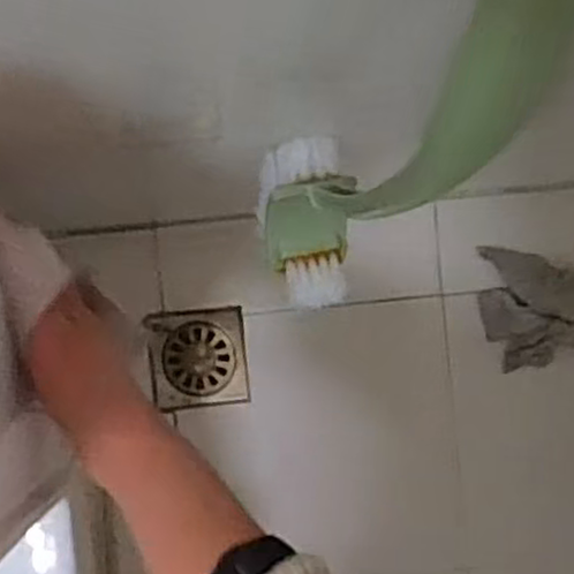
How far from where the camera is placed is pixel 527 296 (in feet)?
2.941

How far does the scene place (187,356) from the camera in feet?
2.903

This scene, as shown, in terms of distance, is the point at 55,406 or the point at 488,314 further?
the point at 488,314

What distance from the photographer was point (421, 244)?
2.944ft

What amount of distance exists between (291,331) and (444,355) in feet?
0.547

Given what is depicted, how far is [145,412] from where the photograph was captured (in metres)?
0.398

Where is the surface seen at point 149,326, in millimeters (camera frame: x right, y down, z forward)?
(-148, 43, 878)

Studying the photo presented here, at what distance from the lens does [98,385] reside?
0.400 metres

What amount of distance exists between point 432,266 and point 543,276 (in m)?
0.112

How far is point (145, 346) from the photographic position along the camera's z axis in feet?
2.860

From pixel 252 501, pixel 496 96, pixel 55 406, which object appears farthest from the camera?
pixel 252 501

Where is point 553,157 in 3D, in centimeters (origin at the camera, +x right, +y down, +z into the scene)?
(31.4, -15.2, 102.2)

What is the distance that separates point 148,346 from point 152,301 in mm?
48

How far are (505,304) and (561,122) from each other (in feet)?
0.825

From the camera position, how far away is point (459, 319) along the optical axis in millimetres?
910

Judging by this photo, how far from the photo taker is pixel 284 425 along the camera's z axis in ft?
2.880

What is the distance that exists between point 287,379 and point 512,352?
0.243m

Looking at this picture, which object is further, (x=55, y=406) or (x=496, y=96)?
(x=55, y=406)

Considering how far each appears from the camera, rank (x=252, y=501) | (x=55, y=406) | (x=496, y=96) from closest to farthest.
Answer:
(x=496, y=96), (x=55, y=406), (x=252, y=501)

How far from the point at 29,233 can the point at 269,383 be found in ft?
1.683

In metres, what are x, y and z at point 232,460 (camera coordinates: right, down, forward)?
(-0.060, 0.187, 0.883)

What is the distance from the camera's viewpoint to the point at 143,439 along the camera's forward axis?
0.395m

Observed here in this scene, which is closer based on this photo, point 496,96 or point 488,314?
point 496,96
